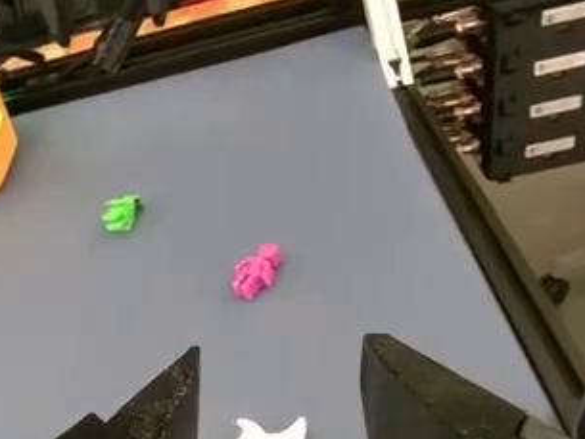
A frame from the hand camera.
Tell me how far into the scene pixel [415, 140] sits, measured from the camera. Pixel [415, 140] sits about 40.8 cm away.
From where this photo was taken, how far away is pixel [430, 160]? It's about 39.0 cm away.
i need the depth for pixel [248, 2] Estimated at 65.4 cm.
what's the real distance pixel [415, 140] to pixel [342, 66] ~12.3 cm
